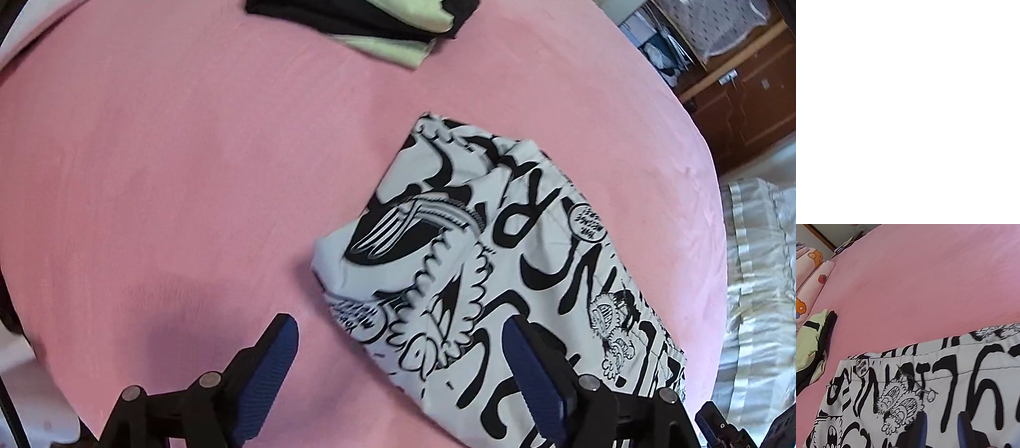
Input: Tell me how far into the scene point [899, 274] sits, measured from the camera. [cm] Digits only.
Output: 54.8
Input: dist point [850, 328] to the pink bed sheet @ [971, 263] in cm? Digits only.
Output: 39.4
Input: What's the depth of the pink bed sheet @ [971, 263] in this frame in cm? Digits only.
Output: 38.6
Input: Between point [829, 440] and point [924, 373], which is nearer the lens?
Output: point [924, 373]
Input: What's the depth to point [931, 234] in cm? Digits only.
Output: 60.5
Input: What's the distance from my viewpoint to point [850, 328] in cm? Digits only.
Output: 55.5
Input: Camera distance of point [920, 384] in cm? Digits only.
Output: 26.9
